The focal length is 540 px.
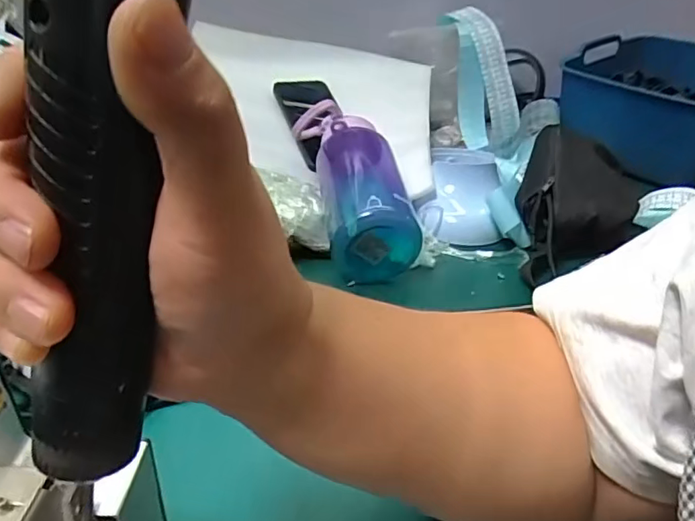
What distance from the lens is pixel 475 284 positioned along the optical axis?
56.4 centimetres

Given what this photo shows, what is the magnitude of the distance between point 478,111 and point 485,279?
0.378m

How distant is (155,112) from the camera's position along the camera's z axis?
4.91 inches

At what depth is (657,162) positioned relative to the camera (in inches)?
28.81

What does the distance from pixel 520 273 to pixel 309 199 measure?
0.236m

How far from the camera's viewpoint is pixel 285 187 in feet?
1.901

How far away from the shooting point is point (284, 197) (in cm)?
57.1

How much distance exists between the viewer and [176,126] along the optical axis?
12.7cm

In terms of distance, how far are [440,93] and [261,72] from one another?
11.39 inches

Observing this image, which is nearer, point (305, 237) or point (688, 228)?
point (688, 228)

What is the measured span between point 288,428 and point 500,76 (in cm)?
75.6

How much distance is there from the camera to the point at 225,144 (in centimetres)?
13.3

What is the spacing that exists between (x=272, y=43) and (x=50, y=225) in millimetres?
709

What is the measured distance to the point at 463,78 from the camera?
31.98 inches

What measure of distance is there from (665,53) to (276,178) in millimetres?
783

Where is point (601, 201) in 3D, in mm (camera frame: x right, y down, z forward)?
(265, -61, 549)

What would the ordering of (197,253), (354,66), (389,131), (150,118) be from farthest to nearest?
(354,66), (389,131), (197,253), (150,118)

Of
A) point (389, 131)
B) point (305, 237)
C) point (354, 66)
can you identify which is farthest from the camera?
point (354, 66)

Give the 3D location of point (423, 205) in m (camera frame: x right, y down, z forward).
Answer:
(0.088, -0.064, 0.621)

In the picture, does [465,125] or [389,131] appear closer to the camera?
[389,131]

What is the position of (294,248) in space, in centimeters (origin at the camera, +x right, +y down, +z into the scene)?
(-5.5, -1.3, 56.6)

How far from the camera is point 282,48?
0.774 m

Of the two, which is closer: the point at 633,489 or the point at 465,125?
the point at 633,489
